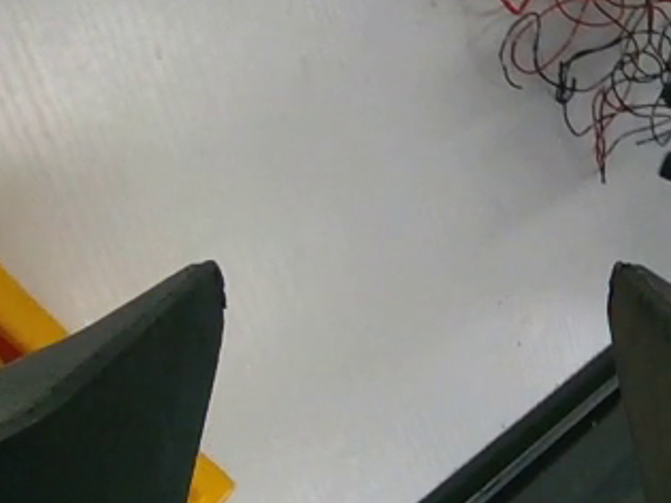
<question>What is the Euclidean distance between the spot at pixel (x=92, y=158) and the spot at pixel (x=514, y=58)?
Options: 14.7 in | 8.7 in</question>
<answer>8.7 in</answer>
<question>Is the spot at pixel (x=595, y=435) less than 41 in away from where the picture was taken?
Options: No | Yes</question>
<answer>Yes</answer>
<question>Estimate how far from the lens the spot at pixel (x=211, y=310) is.
Options: 2.4 in | 3.8 in | 1.6 in | 5.8 in</question>
<answer>5.8 in</answer>
